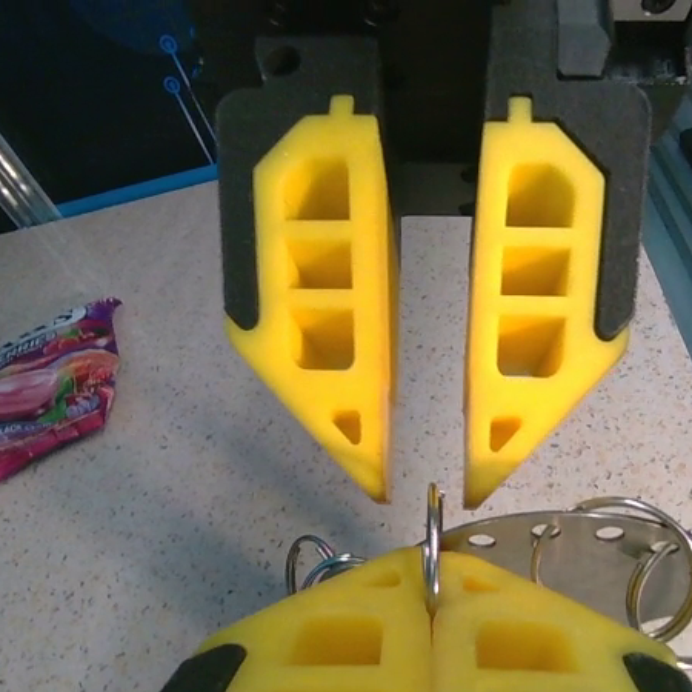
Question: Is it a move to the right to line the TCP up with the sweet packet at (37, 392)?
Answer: No

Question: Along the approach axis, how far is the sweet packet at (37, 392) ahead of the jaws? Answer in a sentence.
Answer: Looking down the gripper's axis, the fingertips are behind the sweet packet at (37, 392) by 29.1 centimetres.

